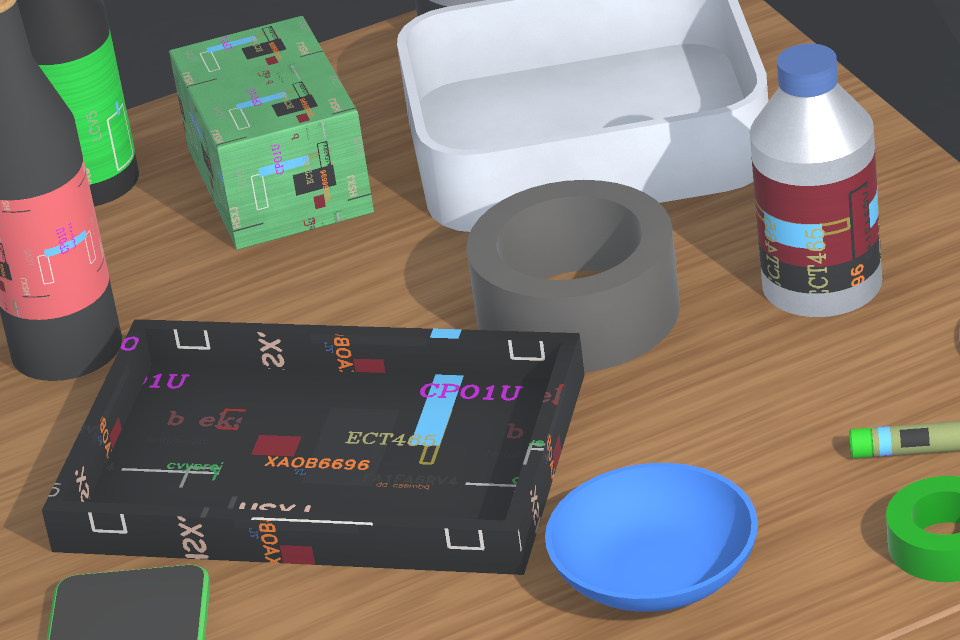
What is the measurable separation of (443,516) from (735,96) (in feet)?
1.29

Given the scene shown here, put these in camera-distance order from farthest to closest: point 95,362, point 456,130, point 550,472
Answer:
point 456,130 → point 95,362 → point 550,472

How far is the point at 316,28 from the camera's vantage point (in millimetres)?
3321

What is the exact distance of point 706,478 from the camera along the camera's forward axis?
64.02 inches

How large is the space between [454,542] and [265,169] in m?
0.32

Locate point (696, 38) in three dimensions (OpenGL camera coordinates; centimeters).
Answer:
(12.6, 16.4, -198.7)

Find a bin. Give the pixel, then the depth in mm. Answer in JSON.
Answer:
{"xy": [579, 98], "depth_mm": 1955}

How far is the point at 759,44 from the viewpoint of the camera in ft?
6.52

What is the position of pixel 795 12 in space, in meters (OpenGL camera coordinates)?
(0.300, 0.293, -3.241)

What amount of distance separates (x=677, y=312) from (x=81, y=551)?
33.7 centimetres

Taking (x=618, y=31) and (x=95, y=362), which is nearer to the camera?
(x=95, y=362)

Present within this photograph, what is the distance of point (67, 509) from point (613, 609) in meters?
0.28

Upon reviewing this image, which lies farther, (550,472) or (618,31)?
(618,31)

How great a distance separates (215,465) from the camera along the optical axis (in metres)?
1.71

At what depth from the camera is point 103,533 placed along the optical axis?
1.66 metres

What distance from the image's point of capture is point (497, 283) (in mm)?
1736

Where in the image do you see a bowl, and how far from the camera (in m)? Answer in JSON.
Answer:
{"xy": [652, 536], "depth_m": 1.627}

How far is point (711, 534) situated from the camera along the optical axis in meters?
1.62

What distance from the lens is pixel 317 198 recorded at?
6.141 ft
